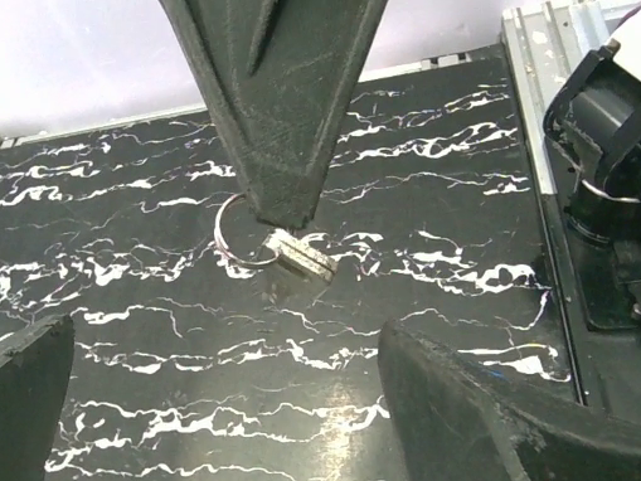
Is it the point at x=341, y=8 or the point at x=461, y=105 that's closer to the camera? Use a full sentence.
Of the point at x=341, y=8 and the point at x=461, y=105, the one in front from the camera's view is the point at x=341, y=8.
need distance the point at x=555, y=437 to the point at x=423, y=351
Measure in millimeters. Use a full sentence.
The estimated distance from the point at x=423, y=351 to the point at x=555, y=437 is 46 mm.
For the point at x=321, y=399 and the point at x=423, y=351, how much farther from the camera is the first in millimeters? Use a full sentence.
From the viewpoint, the point at x=321, y=399 is farther than the point at x=423, y=351 by approximately 314 mm.
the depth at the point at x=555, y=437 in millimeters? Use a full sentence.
The distance between the camera and the point at x=555, y=437 comes out to 74 mm.
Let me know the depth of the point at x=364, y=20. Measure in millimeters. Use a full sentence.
The distance between the camera and the point at x=364, y=20 comes out to 123 mm.
